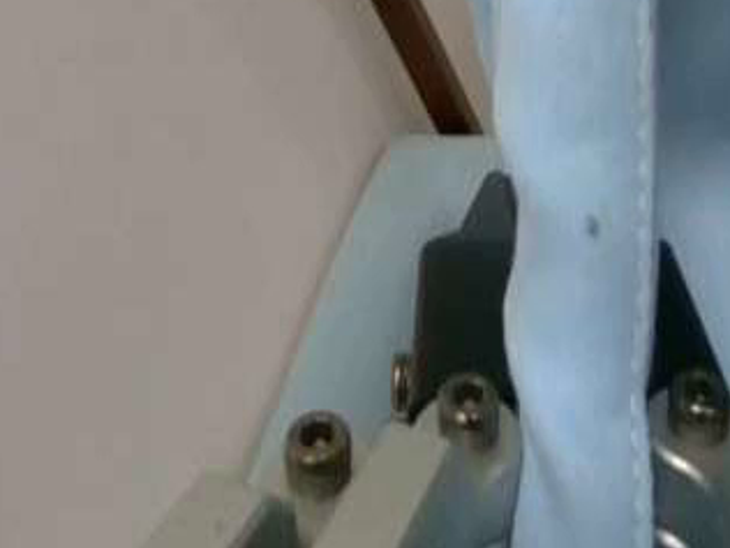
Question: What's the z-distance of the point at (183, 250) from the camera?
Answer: 67.3 centimeters

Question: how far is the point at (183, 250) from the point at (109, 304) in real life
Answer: 7.8 centimeters

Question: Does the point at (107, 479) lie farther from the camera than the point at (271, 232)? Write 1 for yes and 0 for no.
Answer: 0

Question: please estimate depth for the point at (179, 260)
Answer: 66.8 centimeters

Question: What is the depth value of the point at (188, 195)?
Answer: 68.0 centimeters

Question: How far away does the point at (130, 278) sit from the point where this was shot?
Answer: 63.2 centimeters

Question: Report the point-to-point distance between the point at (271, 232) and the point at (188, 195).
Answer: 9.6 centimeters

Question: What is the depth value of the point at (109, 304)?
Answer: 61.6 centimeters

